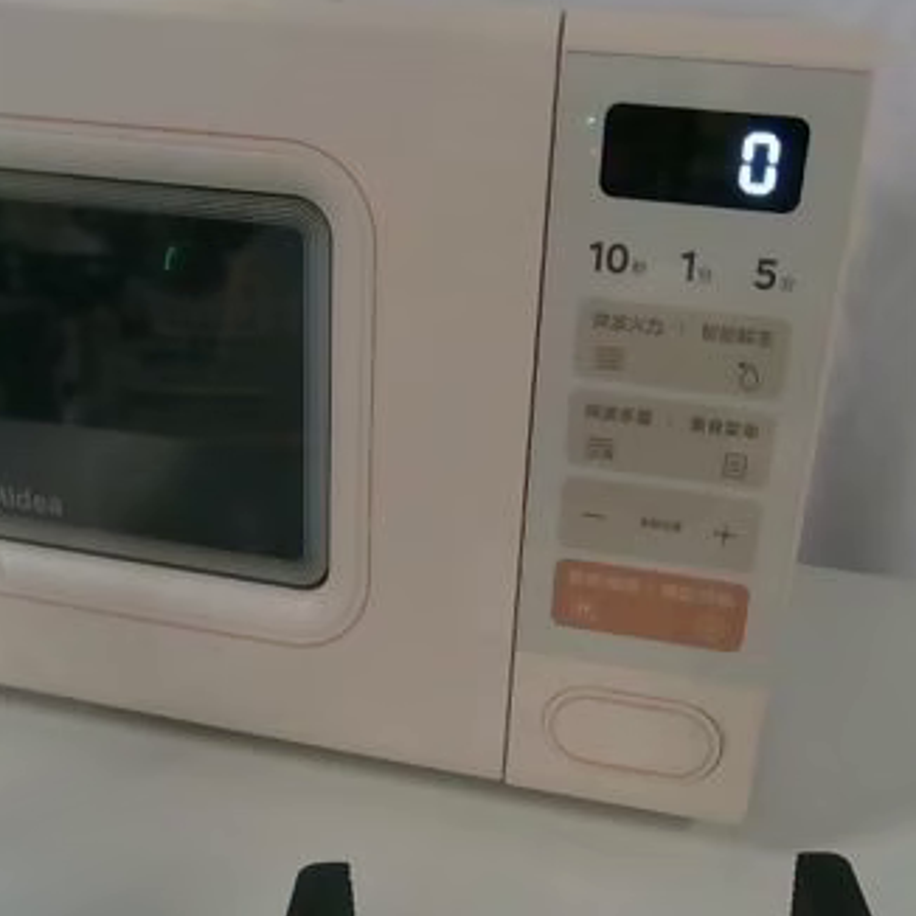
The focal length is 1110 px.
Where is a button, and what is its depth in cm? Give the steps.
Location: (613, 729)
Endpoints: (547, 719), (719, 747)
Span in pixels = sqrt((719 - 547)^2 + (747 - 719)^2) = 174 px
Real span: about 5.5 cm
Distance from the camera = focal length * real span / span in pixels = 1110 * 5.5 / 174 = 35.1 cm
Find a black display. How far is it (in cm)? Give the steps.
Location: (712, 158)
Endpoints: (602, 149), (804, 166)
Span in pixels = sqrt((804 - 602)^2 + (166 - 149)^2) = 203 px
Real span: about 5.2 cm
Distance from the camera = focal length * real span / span in pixels = 1110 * 5.2 / 203 = 28.4 cm
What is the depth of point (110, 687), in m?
0.393
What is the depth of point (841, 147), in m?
0.280
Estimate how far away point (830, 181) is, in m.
0.284
